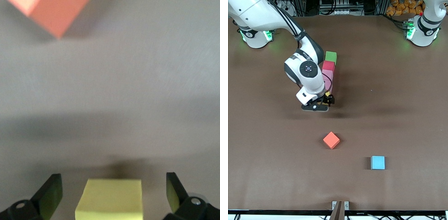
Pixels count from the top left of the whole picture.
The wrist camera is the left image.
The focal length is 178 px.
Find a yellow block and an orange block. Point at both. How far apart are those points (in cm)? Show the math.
Yellow block: at (110, 200), depth ≈ 15.8 cm
Orange block: at (49, 13), depth ≈ 15.3 cm
Gap across the image ≈ 17.3 cm
Depth gap = 15.8 − 15.3 = 0.5 cm
Straight-line distance = √(gap across the image² + depth gap²) = √(17.3² + 0.5²) = 17.3 cm
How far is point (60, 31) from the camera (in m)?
0.19
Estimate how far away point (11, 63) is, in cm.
20.4
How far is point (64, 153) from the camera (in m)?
0.21
